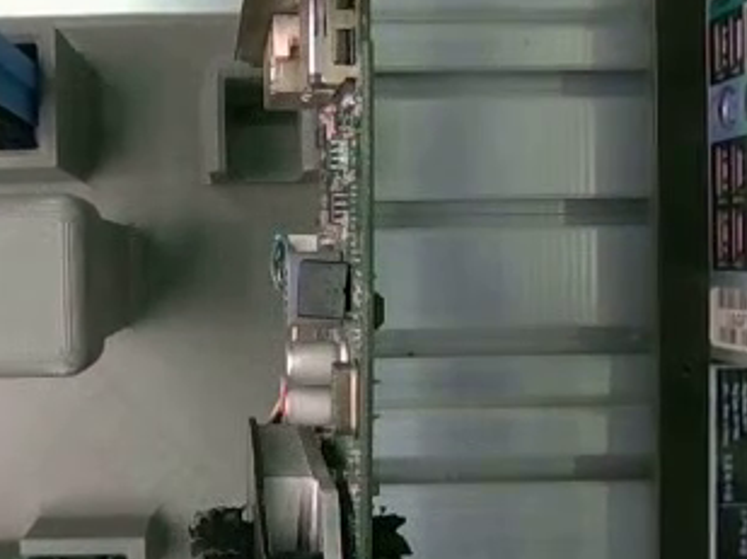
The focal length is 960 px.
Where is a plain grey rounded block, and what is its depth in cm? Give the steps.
Location: (20, 279)
Edge pixels: (20, 197), (25, 376)
Span in the image = √((25 - 20)² + (376 - 197)²) = 179 px
Real span ≈ 2.8 cm
Depth = focal length × real span / span in the image = 960 × 2.8 / 179 = 15.0 cm
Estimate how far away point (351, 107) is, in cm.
14.4
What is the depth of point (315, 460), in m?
0.145
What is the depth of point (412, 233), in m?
0.294
